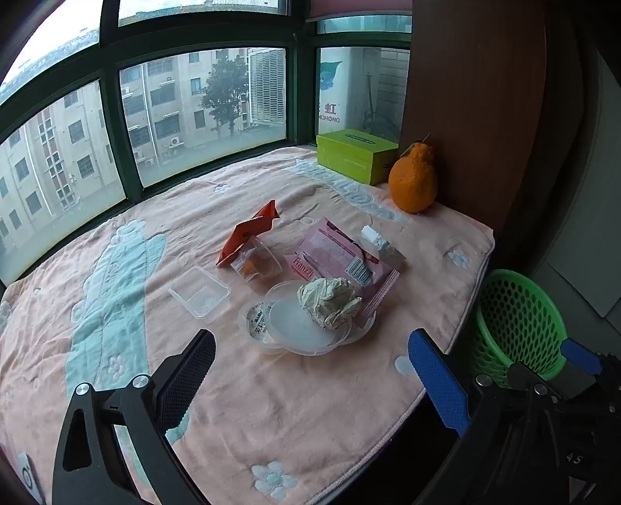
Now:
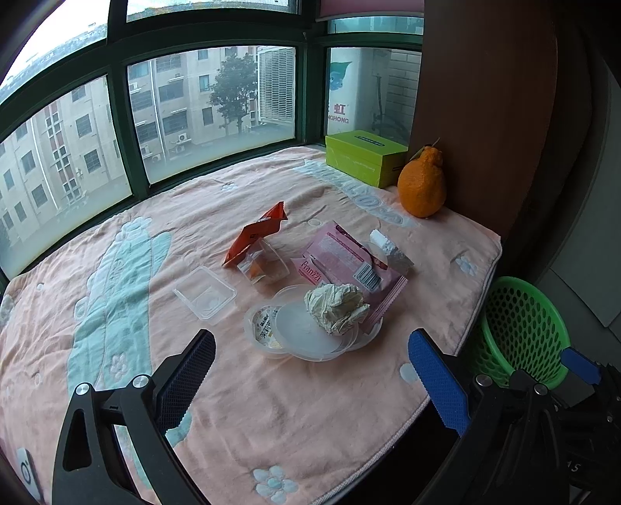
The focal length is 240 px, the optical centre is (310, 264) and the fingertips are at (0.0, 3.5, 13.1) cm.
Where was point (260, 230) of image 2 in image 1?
[252, 228]
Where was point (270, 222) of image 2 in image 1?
[262, 220]
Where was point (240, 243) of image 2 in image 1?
[233, 242]
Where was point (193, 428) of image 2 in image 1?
[191, 425]
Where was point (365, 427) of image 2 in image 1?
[362, 420]
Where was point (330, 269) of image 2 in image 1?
[322, 265]
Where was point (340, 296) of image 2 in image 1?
[332, 289]
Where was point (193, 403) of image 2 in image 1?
[193, 402]
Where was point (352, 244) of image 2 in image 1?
[344, 240]
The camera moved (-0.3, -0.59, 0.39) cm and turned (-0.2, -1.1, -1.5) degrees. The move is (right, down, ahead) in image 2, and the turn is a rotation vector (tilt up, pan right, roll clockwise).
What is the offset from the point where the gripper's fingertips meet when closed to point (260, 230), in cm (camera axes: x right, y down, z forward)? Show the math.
In image 1: (252, 228)
Lens distortion: small
Corrected for the turn = (252, 228) rotated by (0.2, 1.1, 1.5) degrees = (258, 226)
Shift in y = 226 - 230 = -4 px, too small to triangulate
Estimated depth ~ 30.0 cm
Right of the camera ~ -6.4 cm
Down from the camera ~ -4.3 cm
Offset = (right, down, depth) - fingertips = (-6.4, -4.3, 30.0) - (0.0, 3.5, 13.1) = (-6.4, -7.8, 16.9) cm
Between the fingers? no
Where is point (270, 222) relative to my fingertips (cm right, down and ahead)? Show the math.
In image 1: (262, 220)
Lens distortion: small
Corrected for the turn = (262, 220) rotated by (0.2, 1.1, 1.5) degrees = (268, 218)
Shift in y = 218 - 222 = -4 px, too small to triangulate
Estimated depth ~ 30.6 cm
Right of the camera = (x - centre x) * depth / focal length = (270 - 310) * 30.6 / 240 = -5.1 cm
Down from the camera = (y - centre y) * depth / focal length = (222 - 264) * 30.6 / 240 = -5.4 cm
Offset = (right, down, depth) - fingertips = (-5.1, -5.4, 30.6) - (0.0, 3.5, 13.1) = (-5.1, -8.9, 17.5) cm
Between the fingers? no
